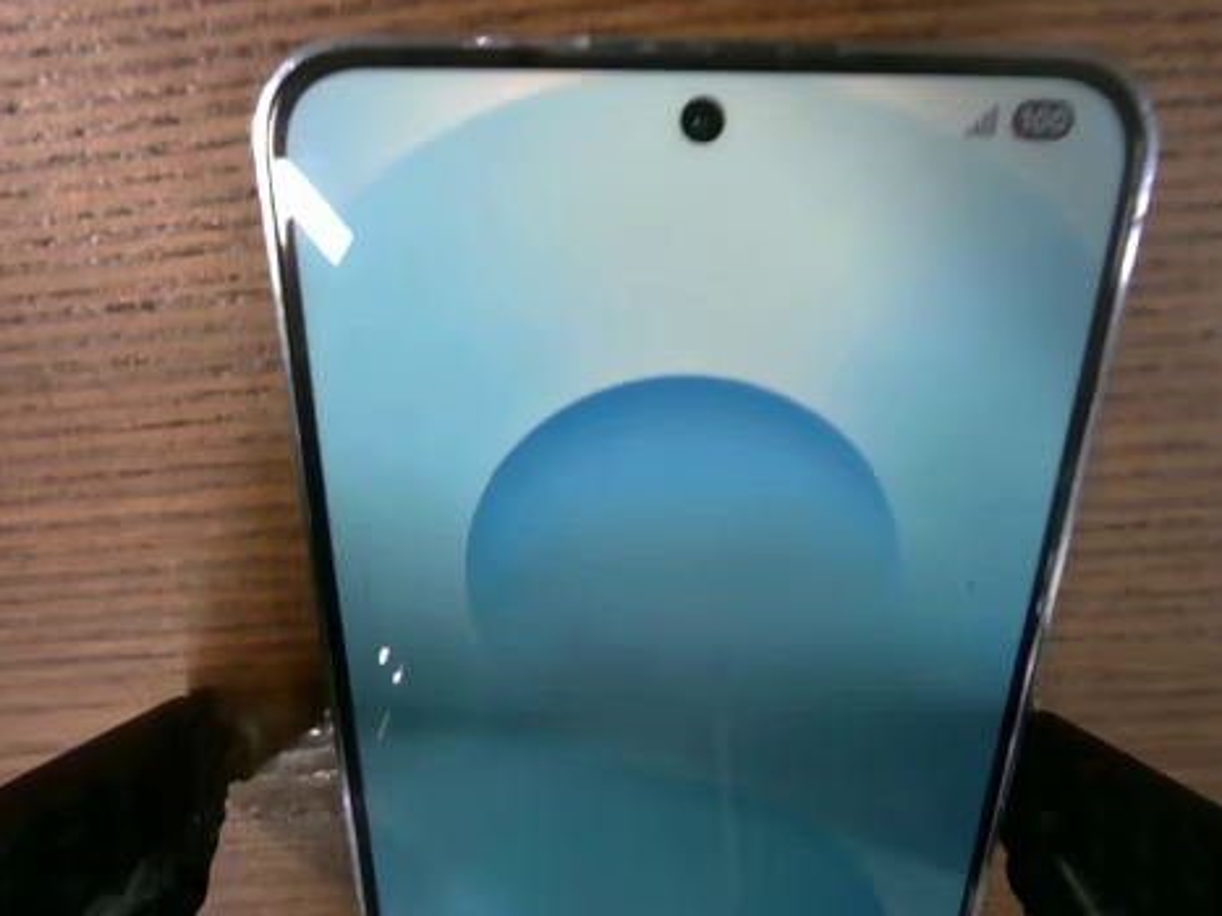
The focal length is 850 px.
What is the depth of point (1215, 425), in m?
0.09
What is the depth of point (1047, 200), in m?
0.07
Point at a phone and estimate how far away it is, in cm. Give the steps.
Location: (702, 283)
Endpoints: (302, 477), (1076, 477)
Size in pixels = 1076 - 302 = 774 px
Physical size ≈ 7.1 cm
Depth = focal length * physical size / size in pixels = 850 * 7.1 / 774 = 7.8 cm
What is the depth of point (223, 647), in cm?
9.4
